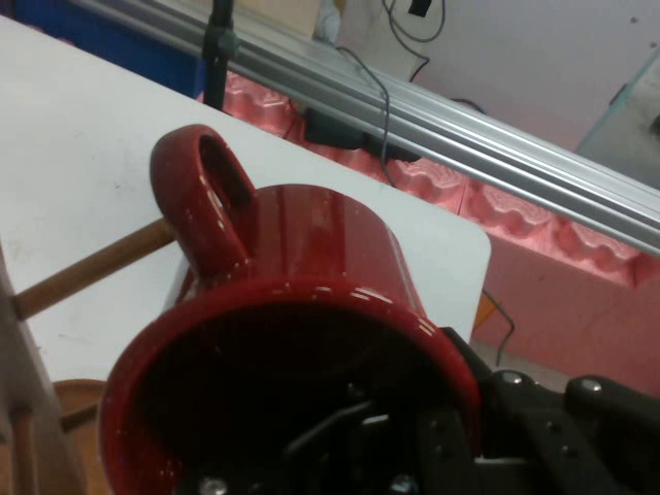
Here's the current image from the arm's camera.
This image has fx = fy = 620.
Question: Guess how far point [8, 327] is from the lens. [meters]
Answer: 0.215 meters

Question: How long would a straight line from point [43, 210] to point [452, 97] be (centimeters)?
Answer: 70.8 centimeters

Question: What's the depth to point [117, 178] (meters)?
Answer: 0.588 meters

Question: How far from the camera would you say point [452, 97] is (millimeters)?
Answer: 1048 millimeters

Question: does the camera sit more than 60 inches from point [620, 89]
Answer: no

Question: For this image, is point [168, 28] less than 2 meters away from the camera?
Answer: yes

